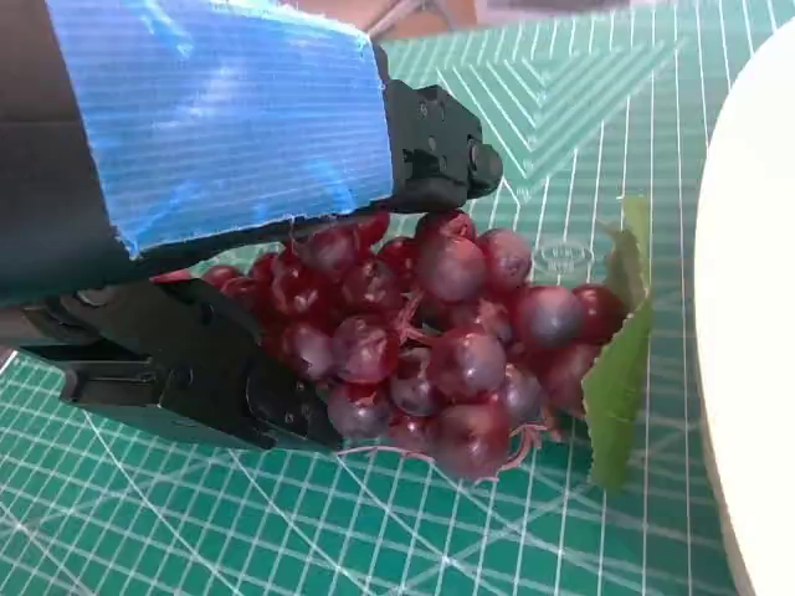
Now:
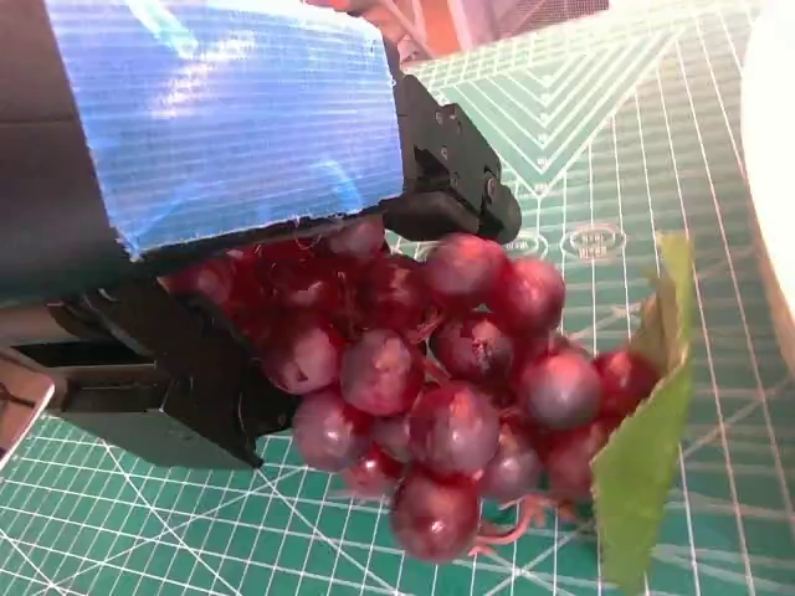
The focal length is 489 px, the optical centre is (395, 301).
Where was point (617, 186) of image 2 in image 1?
[594, 203]
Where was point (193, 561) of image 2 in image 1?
[154, 519]
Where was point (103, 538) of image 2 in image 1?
[69, 487]
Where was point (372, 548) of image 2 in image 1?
[321, 524]
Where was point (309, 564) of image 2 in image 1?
[263, 533]
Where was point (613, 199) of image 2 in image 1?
[588, 215]
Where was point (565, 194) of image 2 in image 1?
[544, 204]
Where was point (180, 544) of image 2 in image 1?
[144, 501]
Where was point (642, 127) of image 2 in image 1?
[628, 143]
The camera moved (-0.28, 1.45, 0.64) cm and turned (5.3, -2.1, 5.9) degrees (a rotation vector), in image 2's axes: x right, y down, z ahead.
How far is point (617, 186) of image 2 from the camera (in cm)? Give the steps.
In image 1: (594, 203)
Lens distortion: small
With the camera's turn undone = (594, 203) rotated by (-5.3, 2.1, -5.9) degrees = (603, 227)
Shift in y = 227 - 186 = 41 px
Pixels from centre = 227 - 301 = -74 px
Depth = (focal length * move down - pixels from centre * move ahead) / shift = (489 * 1.45 - (-74) * 0.64) / 41 = (709.05 - (-47.36)) / 41 = 756.41 / 41 = 18.4 cm
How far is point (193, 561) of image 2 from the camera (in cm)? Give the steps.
In image 1: (154, 519)
Lens distortion: small
With the camera's turn undone = (154, 519) rotated by (-5.3, 2.1, -5.9) degrees = (191, 595)
Shift in y = 595 - 561 = 34 px
Pixels from centre = 595 - 301 = 294 px
Depth = (focal length * move down - pixels from centre * move ahead) / shift = (489 * 1.45 - 294 * 0.64) / 34 = (709.05 - 188.16) / 34 = 520.89 / 34 = 15.3 cm
